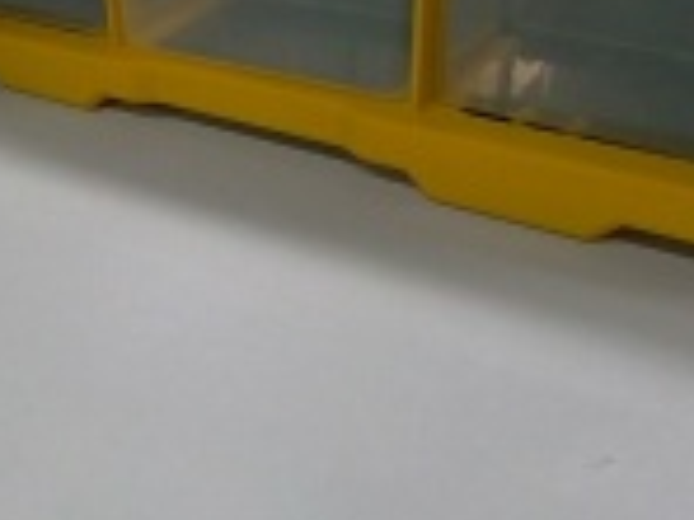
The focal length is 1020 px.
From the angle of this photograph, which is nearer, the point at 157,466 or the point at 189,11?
the point at 157,466

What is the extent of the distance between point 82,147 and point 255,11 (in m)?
0.078

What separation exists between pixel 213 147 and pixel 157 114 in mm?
39

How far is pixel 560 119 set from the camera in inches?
12.08

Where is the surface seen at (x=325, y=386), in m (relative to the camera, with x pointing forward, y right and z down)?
(0.249, -0.006, 0.031)

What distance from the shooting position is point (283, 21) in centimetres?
33.6

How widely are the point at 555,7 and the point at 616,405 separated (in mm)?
112

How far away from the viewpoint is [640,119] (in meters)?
0.297

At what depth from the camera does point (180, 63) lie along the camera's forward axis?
1.170ft

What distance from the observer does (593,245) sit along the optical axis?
30.1 cm

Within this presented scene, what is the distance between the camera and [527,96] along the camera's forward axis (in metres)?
0.309

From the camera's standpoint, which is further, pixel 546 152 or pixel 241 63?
pixel 241 63

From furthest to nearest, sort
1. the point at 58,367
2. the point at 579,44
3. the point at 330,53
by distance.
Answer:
1. the point at 330,53
2. the point at 579,44
3. the point at 58,367

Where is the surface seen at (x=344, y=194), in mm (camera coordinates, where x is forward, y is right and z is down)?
(326, -2, -20)

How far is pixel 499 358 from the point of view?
0.258m

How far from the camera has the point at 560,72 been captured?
300 millimetres

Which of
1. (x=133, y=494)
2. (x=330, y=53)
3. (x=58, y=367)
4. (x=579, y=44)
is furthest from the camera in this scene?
(x=330, y=53)

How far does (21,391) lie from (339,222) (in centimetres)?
11.1

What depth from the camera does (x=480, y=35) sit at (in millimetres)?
305

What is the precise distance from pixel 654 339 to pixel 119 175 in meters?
0.174

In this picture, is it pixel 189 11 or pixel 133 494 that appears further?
pixel 189 11

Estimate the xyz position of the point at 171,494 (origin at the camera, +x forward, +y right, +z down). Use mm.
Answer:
(218, -38, 51)

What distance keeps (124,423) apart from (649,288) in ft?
0.461
